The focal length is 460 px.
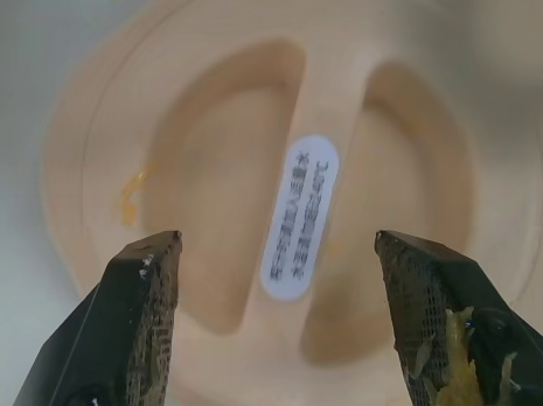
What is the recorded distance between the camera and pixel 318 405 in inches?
4.50

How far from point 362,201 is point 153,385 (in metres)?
0.07

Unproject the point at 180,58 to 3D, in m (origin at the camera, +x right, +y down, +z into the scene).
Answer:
(-0.023, -0.036, 0.113)

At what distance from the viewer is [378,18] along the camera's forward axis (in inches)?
4.38

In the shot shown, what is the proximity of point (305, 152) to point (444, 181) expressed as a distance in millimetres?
36

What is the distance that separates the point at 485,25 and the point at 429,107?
0.109ft

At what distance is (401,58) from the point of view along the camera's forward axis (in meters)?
0.11

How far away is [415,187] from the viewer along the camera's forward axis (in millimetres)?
118

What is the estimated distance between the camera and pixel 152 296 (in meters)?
0.07

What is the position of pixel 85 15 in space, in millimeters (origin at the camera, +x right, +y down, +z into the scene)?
(-55, -55, 131)

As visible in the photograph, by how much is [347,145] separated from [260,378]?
0.06m

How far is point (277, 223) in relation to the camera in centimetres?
10.6

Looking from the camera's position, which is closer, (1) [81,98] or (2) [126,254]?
(2) [126,254]

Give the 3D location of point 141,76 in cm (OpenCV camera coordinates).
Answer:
(-3.3, -3.2, 11.3)

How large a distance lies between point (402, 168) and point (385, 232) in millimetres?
17

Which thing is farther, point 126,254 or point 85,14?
point 85,14

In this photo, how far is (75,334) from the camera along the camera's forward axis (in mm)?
66

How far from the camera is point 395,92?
11.4cm

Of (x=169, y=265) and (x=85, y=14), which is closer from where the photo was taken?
(x=169, y=265)

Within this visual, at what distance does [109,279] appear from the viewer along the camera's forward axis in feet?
0.24
